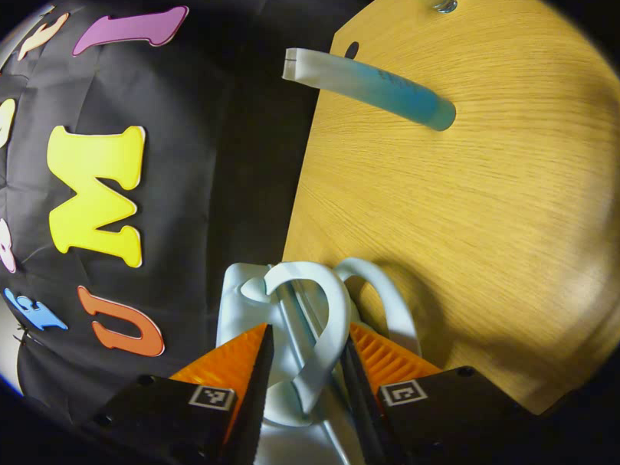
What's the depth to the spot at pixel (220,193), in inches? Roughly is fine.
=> Somewhere near 18in.
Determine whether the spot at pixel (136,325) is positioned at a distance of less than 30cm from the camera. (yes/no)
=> no
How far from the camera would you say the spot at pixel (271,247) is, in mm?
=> 535mm.
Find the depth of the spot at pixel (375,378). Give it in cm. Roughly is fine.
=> It's about 8cm away.
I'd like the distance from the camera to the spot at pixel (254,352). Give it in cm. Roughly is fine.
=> Close to 10cm.
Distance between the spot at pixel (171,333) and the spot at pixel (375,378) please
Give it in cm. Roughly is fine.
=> I get 70cm.
